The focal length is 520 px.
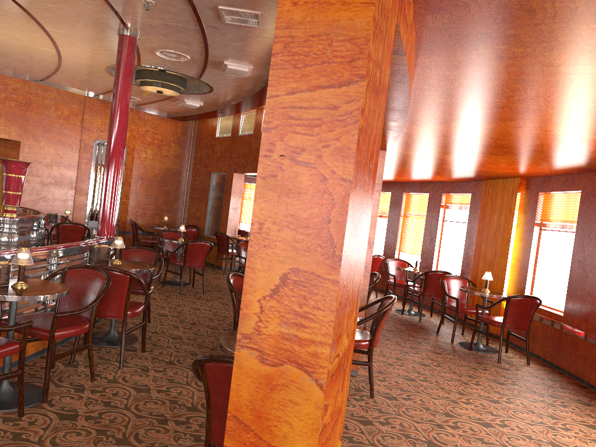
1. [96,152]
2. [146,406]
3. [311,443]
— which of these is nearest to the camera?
[311,443]

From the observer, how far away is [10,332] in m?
3.28

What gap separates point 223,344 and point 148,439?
0.94 metres

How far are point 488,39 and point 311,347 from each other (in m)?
1.63

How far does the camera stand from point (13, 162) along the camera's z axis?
6685mm

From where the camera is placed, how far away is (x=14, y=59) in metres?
7.99

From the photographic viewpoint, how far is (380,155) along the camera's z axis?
4627 mm

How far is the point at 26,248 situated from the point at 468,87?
9.41 feet

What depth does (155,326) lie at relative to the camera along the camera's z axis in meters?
5.55

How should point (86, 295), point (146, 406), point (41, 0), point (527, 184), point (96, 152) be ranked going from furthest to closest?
point (96, 152)
point (527, 184)
point (41, 0)
point (86, 295)
point (146, 406)

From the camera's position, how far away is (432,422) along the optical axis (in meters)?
3.79

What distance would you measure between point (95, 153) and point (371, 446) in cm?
892

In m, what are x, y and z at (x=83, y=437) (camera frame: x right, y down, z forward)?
(-1.21, 1.17, 2.91)

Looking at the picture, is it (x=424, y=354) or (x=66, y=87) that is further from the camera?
(x=66, y=87)

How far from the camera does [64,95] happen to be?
9.86 metres

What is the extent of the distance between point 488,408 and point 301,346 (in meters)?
3.50

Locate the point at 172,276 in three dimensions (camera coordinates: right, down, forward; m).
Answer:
(-2.21, 0.81, 9.10)

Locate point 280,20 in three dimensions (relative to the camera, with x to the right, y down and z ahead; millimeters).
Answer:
(-46, -565, 1384)

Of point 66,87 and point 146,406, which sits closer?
point 146,406

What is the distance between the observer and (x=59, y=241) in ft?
26.3

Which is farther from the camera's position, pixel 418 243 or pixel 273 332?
pixel 418 243

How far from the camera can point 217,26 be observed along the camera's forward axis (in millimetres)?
5327

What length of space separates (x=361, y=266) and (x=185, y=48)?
5.43m
